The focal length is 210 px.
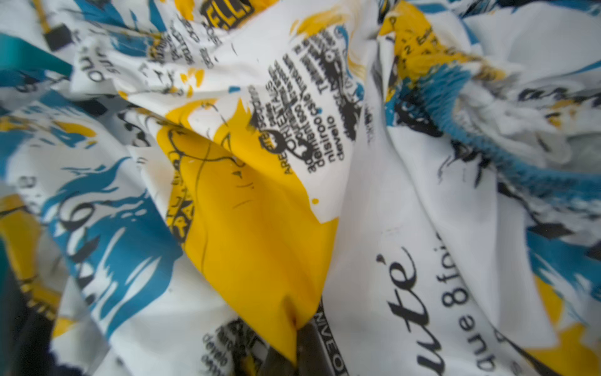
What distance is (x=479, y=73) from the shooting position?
8.7cm

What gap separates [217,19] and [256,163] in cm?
8.1

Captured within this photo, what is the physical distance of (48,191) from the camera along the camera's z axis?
0.274 feet

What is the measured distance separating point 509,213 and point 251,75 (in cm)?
12.1

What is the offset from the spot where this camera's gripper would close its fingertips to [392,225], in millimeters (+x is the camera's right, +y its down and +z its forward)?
(47, -35, 3)

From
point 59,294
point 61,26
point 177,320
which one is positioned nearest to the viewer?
point 177,320

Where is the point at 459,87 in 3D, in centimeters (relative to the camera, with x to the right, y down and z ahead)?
(6.6, -3.7, 8.4)

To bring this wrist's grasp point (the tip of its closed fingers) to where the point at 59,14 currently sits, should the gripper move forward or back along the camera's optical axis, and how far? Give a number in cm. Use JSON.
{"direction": "forward", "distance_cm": 2.6}

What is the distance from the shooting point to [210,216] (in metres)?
0.082

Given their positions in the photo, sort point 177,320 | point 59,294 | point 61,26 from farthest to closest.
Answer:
point 61,26 → point 59,294 → point 177,320

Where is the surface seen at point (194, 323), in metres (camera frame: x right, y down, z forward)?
(-0.037, 0.047, 0.079)

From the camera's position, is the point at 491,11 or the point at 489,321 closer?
the point at 489,321

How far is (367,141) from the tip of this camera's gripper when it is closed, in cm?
8.0

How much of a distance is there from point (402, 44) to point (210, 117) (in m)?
0.093

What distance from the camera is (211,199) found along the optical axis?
8.4 cm

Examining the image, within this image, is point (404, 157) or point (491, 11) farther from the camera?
point (491, 11)

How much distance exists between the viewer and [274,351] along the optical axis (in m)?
0.066

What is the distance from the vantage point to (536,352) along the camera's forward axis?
0.260 feet

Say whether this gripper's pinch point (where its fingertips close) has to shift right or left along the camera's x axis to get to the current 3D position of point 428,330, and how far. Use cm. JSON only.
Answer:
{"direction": "right", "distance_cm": 5.9}

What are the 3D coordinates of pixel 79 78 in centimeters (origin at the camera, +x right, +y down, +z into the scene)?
(-11.0, -5.3, 10.9)

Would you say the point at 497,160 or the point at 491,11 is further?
the point at 491,11

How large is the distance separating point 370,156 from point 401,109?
24 millimetres

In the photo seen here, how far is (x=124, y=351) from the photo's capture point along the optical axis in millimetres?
74

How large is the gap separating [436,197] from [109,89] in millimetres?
168

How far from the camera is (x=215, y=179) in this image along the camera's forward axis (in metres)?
0.089

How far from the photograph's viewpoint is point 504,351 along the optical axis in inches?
3.28

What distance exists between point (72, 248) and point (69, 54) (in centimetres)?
11.5
